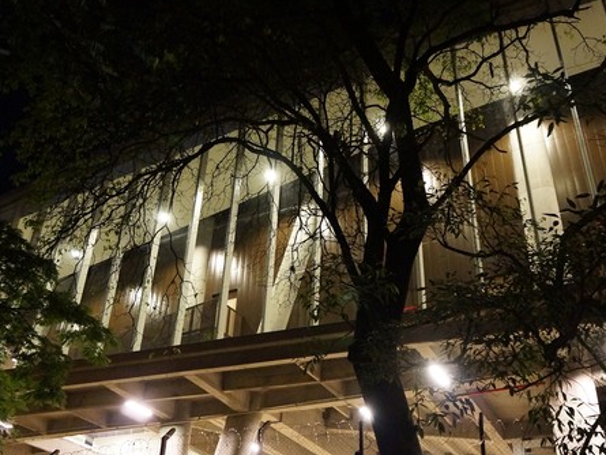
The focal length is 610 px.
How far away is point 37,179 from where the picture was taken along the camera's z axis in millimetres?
8952

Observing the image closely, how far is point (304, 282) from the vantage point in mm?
7395

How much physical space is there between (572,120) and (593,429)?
1279 cm

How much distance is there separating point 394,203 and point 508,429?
665 cm

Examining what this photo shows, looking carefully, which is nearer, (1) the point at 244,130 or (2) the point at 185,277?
(1) the point at 244,130

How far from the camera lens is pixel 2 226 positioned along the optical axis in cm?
1065

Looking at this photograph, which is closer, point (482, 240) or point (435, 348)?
point (482, 240)

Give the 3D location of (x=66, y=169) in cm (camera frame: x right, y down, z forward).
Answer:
(-334, -81, 868)

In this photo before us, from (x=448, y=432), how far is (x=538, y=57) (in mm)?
9523

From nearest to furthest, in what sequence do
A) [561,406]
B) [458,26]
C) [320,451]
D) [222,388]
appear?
[561,406], [458,26], [222,388], [320,451]

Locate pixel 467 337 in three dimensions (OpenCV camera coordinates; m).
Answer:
(1.34, 0.89, 4.88)

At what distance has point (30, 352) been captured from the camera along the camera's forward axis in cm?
1161

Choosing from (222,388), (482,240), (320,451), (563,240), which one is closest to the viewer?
(563,240)

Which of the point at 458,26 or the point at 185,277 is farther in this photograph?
the point at 185,277

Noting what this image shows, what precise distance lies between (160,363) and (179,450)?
321 centimetres

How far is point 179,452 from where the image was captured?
1480 centimetres

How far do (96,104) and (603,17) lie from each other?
510 inches

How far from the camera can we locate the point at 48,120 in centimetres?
852

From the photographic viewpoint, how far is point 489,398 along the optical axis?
1378 cm

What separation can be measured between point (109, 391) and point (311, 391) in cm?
514

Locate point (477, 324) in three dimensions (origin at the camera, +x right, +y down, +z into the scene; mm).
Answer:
(1445, 808, 4987)

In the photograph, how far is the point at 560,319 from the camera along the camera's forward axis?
472 centimetres

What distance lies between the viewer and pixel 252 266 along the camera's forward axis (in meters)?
18.0
